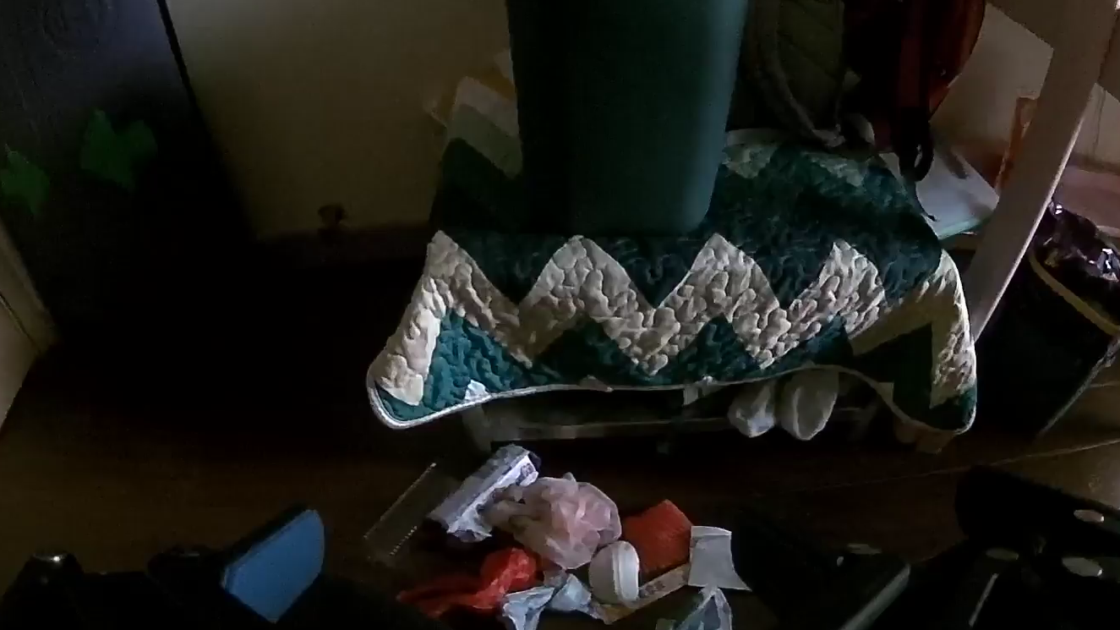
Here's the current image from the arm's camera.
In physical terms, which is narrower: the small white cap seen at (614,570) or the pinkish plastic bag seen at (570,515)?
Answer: The small white cap
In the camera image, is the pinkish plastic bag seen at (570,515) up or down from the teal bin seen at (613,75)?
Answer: Down
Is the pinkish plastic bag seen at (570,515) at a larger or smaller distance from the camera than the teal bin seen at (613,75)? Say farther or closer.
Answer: Farther
